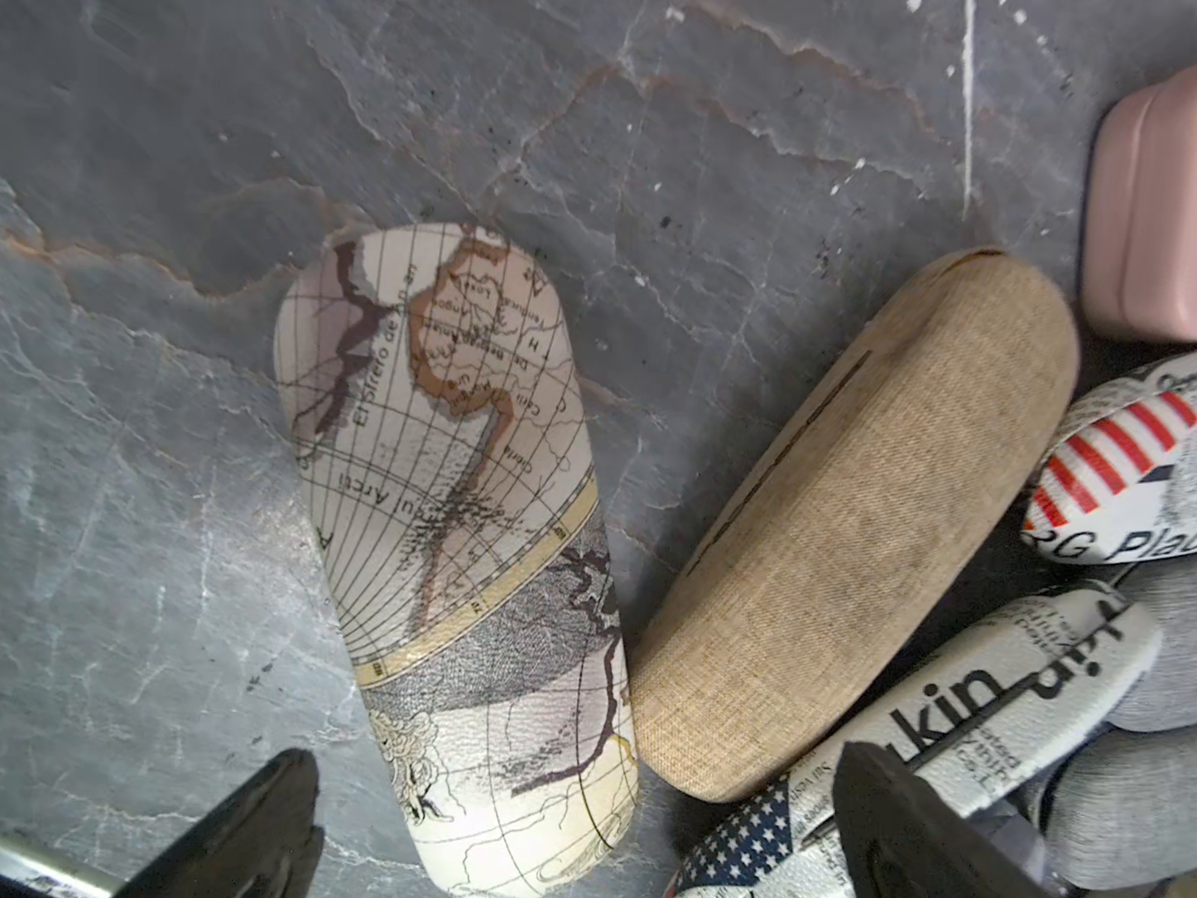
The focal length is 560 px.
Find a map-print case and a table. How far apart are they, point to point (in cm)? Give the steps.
Map-print case: pixel (459, 560), depth ~ 12.0 cm
Table: pixel (45, 343), depth ~ 12.5 cm
Difference across the image ~ 10.5 cm
Depth difference = 12.5 - 12.0 = 0.5 cm
Total distance = sqrt(difference across the image**2 + depth difference**2) = sqrt(10.5**2 + 0.5**2) = 10.5 cm
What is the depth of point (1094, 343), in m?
0.18
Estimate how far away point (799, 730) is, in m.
0.15
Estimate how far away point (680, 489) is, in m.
0.17
